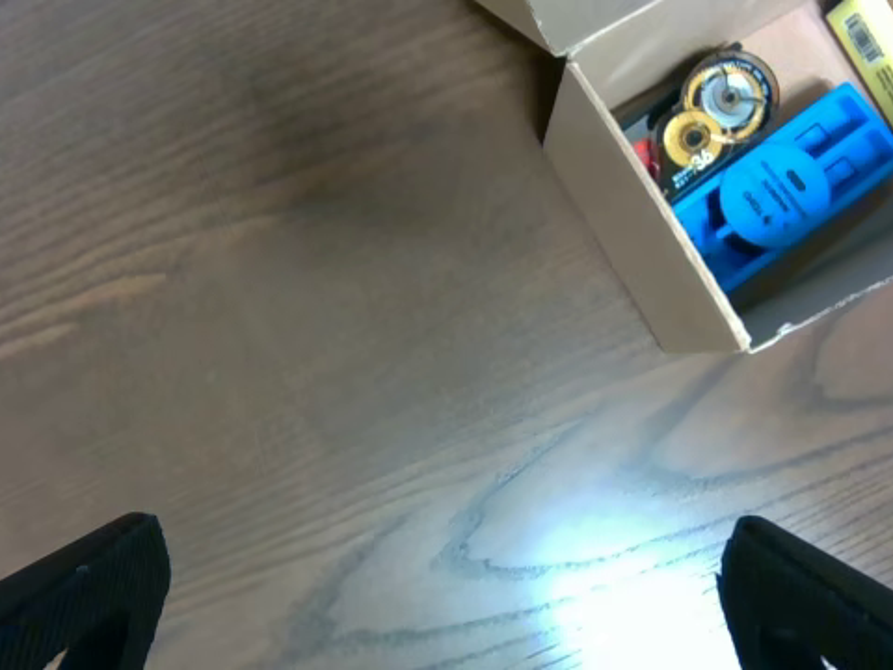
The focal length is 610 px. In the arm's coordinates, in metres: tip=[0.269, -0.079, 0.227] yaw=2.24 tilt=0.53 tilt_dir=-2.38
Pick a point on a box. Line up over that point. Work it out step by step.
Box: at (626, 40)
Going straight down, the gripper lands at: (456, 431)
Offset right in the picture ~ 0.069 m
Offset up in the picture ~ 0.170 m
Picture right, in the arm's axes = (cos(yaw), sin(yaw)) = (cos(2.24), sin(2.24)) = (-0.620, 0.784)
Picture up, in the arm's axes = (-sin(yaw), cos(yaw)) = (-0.784, -0.620)
Move = offset right * picture right + offset up * picture up = 0.069 * (-0.620, 0.784) + 0.170 * (-0.784, -0.620) = (-0.176, -0.051) m
Target = tip + move = (0.269, -0.079) + (-0.176, -0.051) = (0.093, -0.130) m
Distance to move = sqrt((-0.176)**2 + (-0.051)**2) = 0.183 m
Lined up already (within 0.02 m)? 0.183 >= 0.02, so no
